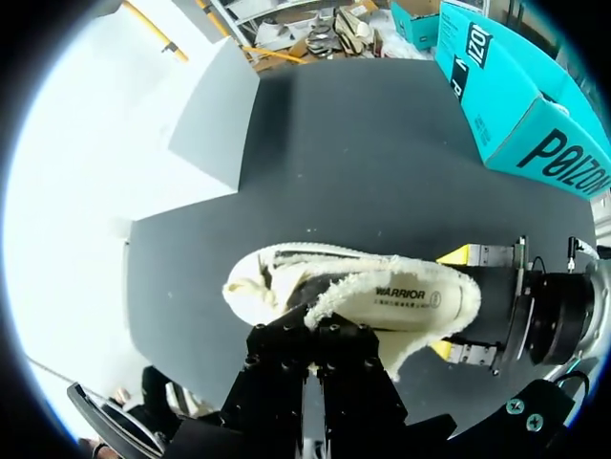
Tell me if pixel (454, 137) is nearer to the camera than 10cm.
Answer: no
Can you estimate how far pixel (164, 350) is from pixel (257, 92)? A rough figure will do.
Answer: 58cm
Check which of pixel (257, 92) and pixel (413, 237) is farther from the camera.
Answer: pixel (257, 92)
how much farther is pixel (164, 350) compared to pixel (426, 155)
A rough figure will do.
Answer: 7cm
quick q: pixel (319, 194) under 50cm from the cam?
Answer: yes
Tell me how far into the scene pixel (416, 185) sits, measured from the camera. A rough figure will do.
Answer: 22cm
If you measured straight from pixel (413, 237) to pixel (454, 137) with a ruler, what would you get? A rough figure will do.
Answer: 17cm
